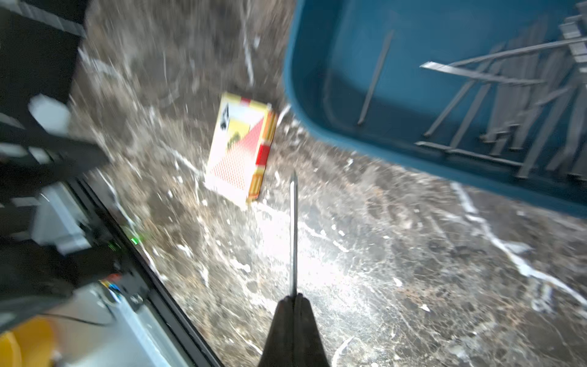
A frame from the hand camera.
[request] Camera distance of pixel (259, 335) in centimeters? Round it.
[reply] 26
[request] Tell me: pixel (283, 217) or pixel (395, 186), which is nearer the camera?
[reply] pixel (395, 186)
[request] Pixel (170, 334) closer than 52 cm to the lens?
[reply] yep
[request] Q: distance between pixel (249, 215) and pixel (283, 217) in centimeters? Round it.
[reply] 5
